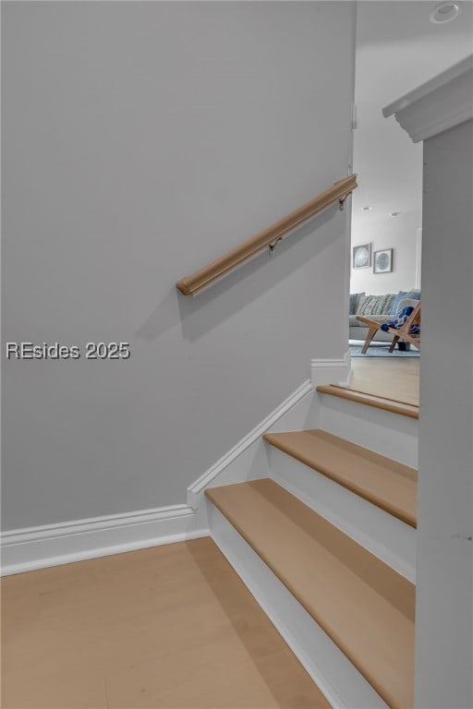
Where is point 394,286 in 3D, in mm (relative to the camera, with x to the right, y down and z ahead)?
(2950, -1264, 8242)

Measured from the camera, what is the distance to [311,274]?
82.1 inches

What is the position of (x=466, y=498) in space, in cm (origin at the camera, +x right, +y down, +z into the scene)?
(32, 20, 61)

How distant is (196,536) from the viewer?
74.3 inches

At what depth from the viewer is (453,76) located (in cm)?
56

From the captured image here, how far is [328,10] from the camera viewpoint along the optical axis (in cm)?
203

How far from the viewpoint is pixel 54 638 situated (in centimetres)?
130

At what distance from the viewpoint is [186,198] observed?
182 cm

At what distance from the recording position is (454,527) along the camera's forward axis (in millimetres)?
630

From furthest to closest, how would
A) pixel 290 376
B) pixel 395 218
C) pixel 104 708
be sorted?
pixel 395 218 → pixel 290 376 → pixel 104 708

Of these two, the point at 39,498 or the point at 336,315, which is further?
the point at 336,315

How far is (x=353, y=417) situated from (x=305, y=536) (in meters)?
0.58

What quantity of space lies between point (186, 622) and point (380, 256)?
8.17 m

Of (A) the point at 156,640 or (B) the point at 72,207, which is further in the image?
(B) the point at 72,207

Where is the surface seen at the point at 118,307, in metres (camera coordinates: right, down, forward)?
(-0.46, -0.18, 1.74)

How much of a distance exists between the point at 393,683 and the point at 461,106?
41.3 inches

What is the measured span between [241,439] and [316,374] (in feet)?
1.57

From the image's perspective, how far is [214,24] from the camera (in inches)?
71.8

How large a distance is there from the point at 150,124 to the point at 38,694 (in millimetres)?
1878

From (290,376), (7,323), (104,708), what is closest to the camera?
(104,708)

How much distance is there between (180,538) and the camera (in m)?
1.86

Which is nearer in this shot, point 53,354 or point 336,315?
point 53,354

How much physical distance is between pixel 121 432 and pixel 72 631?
2.24ft
